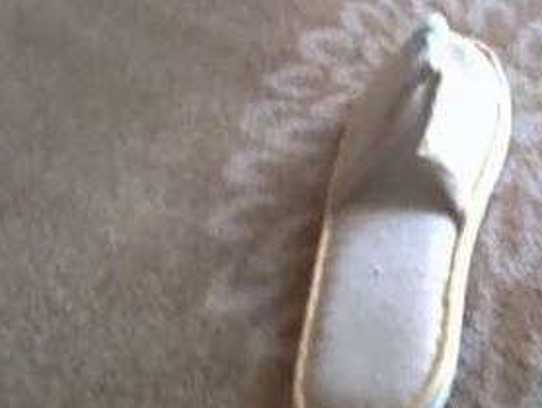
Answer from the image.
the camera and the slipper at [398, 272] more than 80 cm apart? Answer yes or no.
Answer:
no
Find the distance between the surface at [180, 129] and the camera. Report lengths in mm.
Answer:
roughly 519 mm
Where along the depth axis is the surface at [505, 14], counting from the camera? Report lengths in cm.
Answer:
roughly 49.3 cm
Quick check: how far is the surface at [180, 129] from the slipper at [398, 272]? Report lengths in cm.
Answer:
roughly 24.5 cm
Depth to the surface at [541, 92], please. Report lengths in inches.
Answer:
roughly 16.5 in
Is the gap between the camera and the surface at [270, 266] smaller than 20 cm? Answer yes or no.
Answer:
no
